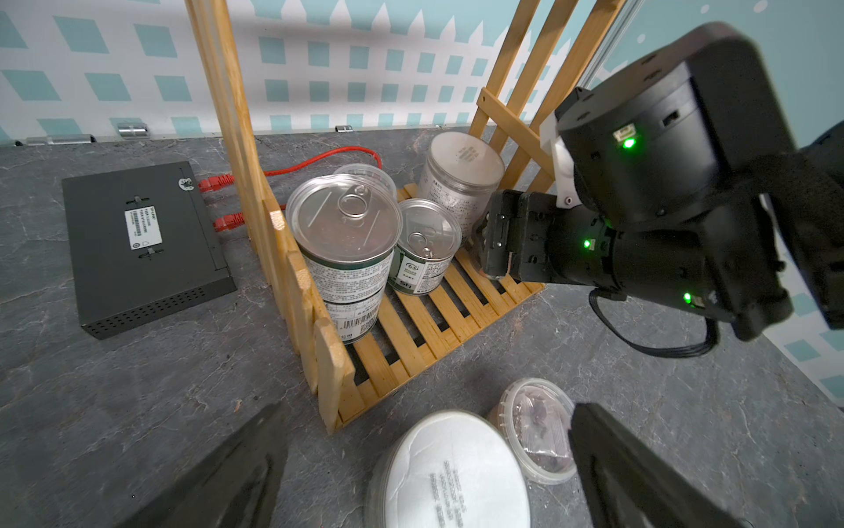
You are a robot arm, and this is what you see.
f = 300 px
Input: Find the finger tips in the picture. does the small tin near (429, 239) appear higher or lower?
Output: In the picture, the small tin near (429, 239) appears higher than the finger tips.
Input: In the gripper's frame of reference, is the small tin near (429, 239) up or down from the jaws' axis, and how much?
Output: Go 2.8 cm down.
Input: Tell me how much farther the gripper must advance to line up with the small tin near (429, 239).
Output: Approximately 20.0 cm.
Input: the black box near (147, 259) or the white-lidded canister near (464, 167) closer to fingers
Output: It's the white-lidded canister.
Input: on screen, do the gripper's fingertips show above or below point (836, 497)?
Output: In the frame, the gripper's fingertips are above point (836, 497).
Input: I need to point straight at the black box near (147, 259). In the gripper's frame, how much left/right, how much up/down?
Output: It's 24.2 cm left and 3.0 cm down.
